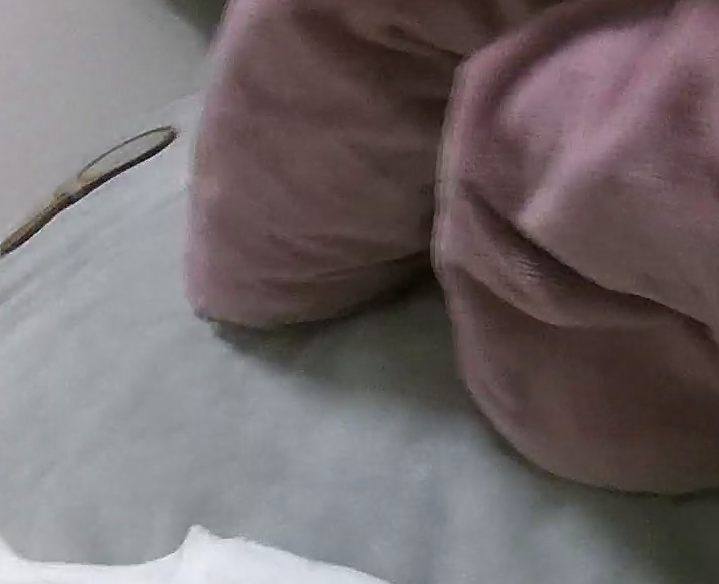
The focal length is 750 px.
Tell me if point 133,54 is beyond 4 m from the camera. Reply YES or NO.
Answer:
NO
